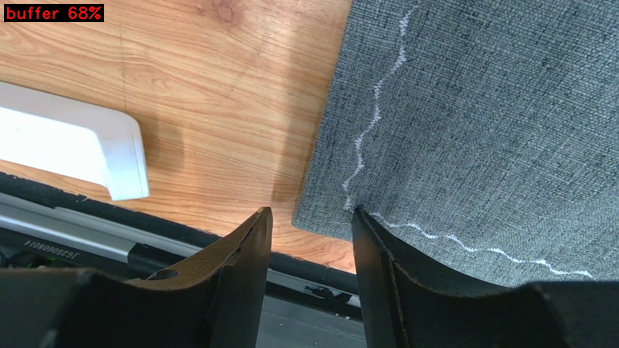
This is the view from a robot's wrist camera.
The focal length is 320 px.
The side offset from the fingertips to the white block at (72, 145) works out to ten centimetres to the left.
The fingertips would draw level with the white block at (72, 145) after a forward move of one centimetre.
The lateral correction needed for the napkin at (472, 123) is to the right.
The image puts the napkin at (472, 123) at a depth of twelve centimetres.
